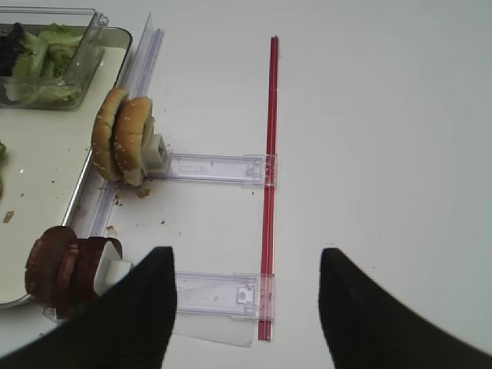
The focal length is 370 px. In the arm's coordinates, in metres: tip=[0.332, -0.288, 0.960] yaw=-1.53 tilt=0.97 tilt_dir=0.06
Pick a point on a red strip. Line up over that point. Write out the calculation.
Red strip: at (269, 211)
Going straight down, the gripper lands at: (252, 367)
Offset right in the image ~ 0.017 m
Offset up in the image ~ 0.139 m
Image right, in the arm's axes = (cos(yaw), sin(yaw)) = (cos(-1.53), sin(-1.53)) = (0.041, -0.999)
Image up, in the arm's axes = (-sin(yaw), cos(yaw)) = (0.999, 0.041)
Move = offset right * image right + offset up * image up = 0.017 * (0.041, -0.999) + 0.139 * (0.999, 0.041) = (0.140, -0.011) m
Target = tip + move = (0.332, -0.288) + (0.140, -0.011) = (0.472, -0.299) m
Distance to move = sqrt(0.140**2 + (-0.011)**2) = 0.140 m
Already lined up (within 0.02 m)? 0.140 >= 0.02, so no
